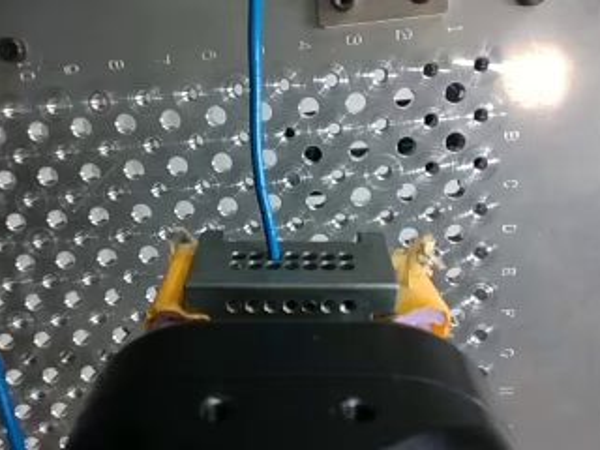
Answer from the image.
The surface at (40, 113) is how far from the camera?
~0.249 metres
Are the camera and the surface at (150, 197) separated by more than 0.2 metres? Write 1 for yes and 0 for no.
1
The surface at (53, 83) — depth?
~0.245 metres
Is the surface at (392, 334) farther from the camera than the surface at (75, 128), or is it the other way around?
the surface at (75, 128)
What depth would a depth sensor at the camera report for the surface at (405, 182)?
~0.248 metres
Is it more than 0.12 metres from the camera to the surface at (276, 190)? Write 1 for yes and 0 for no.
1
Roughly how far is the surface at (392, 334) from the surface at (150, 197) in the actual scene?
~0.192 metres
From the surface at (53, 83), how far is the surface at (40, 113)?
~0.015 metres
